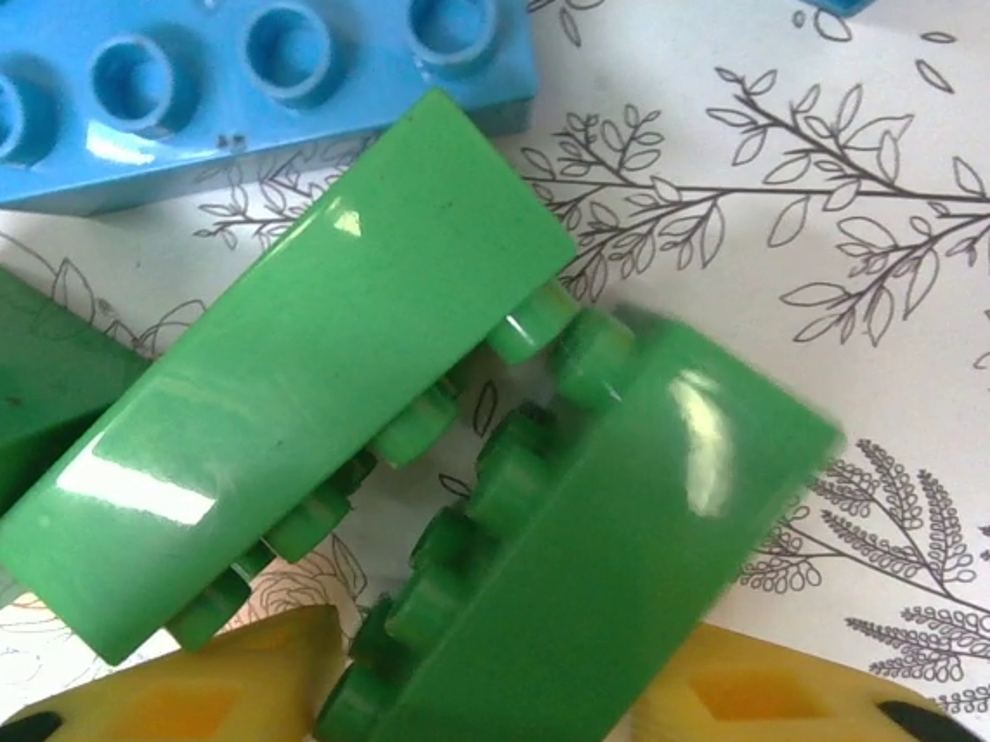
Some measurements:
[request] Is it false or true that the blue lego at 229,65 lies on the side of the tilted green lego at 592,619 opposite the left?
(a) false
(b) true
[reply] a
[request] If a line-scan sensor read this frame column by column starting from the right edge, which would it capture first, the blue lego at 229,65 or the tilted green lego at 592,619?
(a) the blue lego
(b) the tilted green lego
[reply] b
[request] If the items were numbered upward starting from the bottom of the picture, which of the blue lego at 229,65 or the tilted green lego at 592,619 gets the larger number?
(a) the blue lego
(b) the tilted green lego
[reply] a
